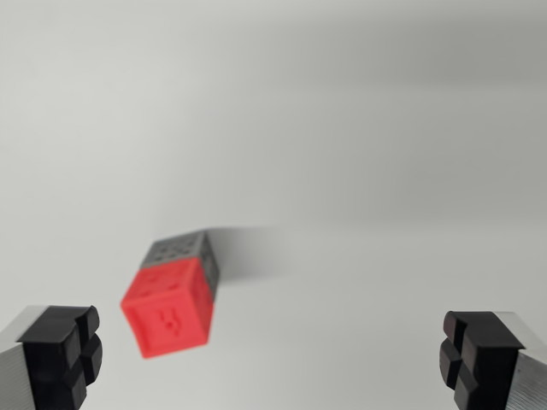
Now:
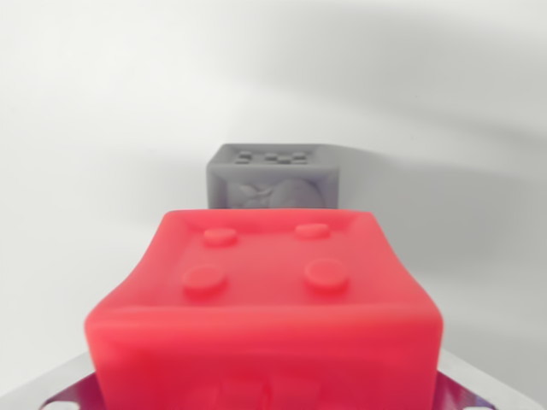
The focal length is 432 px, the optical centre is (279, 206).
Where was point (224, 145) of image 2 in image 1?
[153, 243]
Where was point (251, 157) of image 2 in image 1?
[165, 249]
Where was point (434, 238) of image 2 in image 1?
[276, 260]
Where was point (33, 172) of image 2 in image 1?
[64, 279]
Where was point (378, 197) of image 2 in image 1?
[239, 248]
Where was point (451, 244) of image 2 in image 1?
[286, 261]
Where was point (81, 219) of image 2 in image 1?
[94, 295]
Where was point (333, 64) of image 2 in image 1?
[194, 193]
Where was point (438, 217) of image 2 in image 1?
[273, 250]
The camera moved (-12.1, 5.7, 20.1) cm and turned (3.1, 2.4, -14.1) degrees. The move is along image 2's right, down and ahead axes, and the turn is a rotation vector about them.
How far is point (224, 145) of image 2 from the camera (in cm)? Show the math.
Same point in image 1: (153, 243)
Lens distortion: small
Corrected for the turn = (153, 243) rotated by (-3.1, -2.4, 14.1) degrees = (124, 232)
Parallax in x = 124 - 224 = -100 px
Pixels from centre = 124 - 279 = -155 px
Depth = (focal length · move right - pixels from centre · move ahead) / parallax = (432 · (-12.1) - (-155) · 20.1) / (-100) = (-5227.2 - (-3115.5)) / (-100) = -2111.7 / (-100) = 21.1 cm
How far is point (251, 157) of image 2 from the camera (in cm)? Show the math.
Same point in image 1: (165, 249)
Lens distortion: small
Corrected for the turn = (165, 249) rotated by (-3.1, -2.4, 14.1) degrees = (135, 241)
Parallax in x = 135 - 251 = -116 px
Pixels from centre = 135 - 279 = -144 px
Depth = (focal length · move right - pixels from centre · move ahead) / parallax = (432 · (-12.1) - (-144) · 20.1) / (-116) = (-5227.2 - (-2894.4)) / (-116) = -2332.8 / (-116) = 20.1 cm
